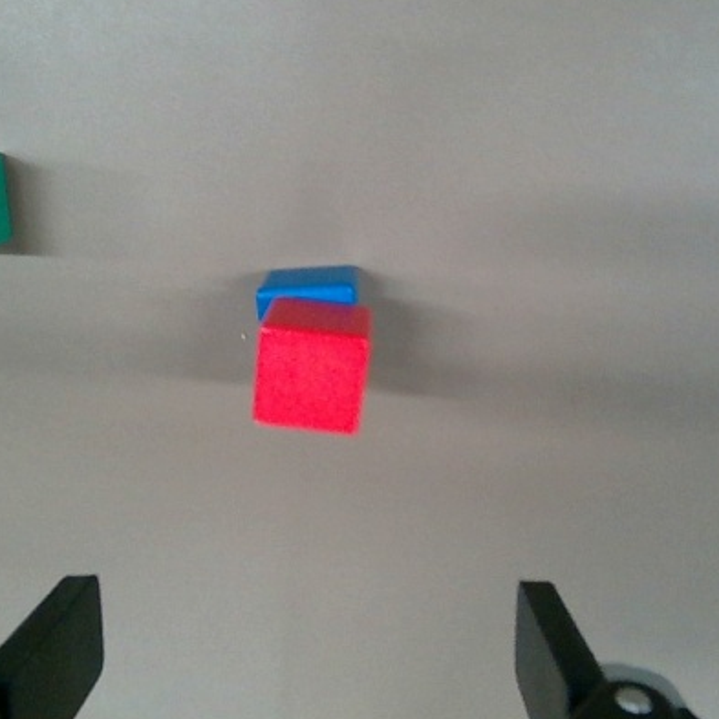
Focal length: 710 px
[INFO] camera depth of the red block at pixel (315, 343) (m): 0.319
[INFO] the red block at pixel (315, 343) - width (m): 0.050
